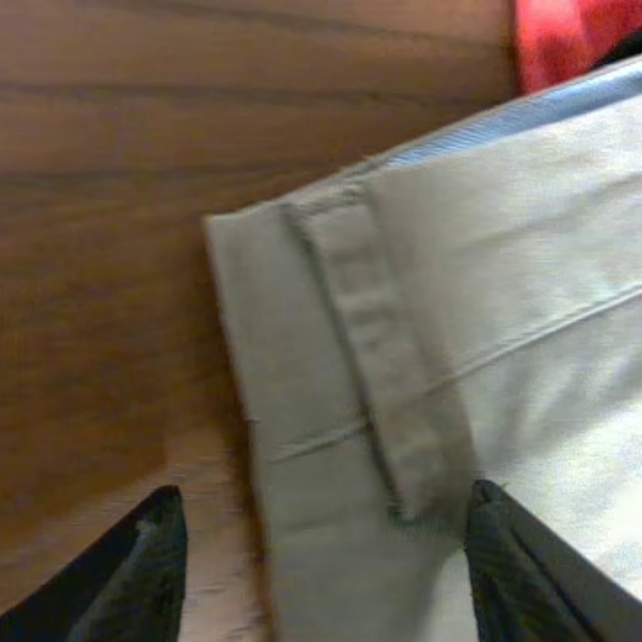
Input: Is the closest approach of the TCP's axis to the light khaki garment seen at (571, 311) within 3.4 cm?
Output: No.
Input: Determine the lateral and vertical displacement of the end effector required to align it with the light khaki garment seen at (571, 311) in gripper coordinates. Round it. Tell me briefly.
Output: Shift 4 cm right and 3 cm up.
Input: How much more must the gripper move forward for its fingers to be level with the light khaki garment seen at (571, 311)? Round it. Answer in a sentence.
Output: The approach depth from the fingertips to the light khaki garment seen at (571, 311) is about 2 cm.
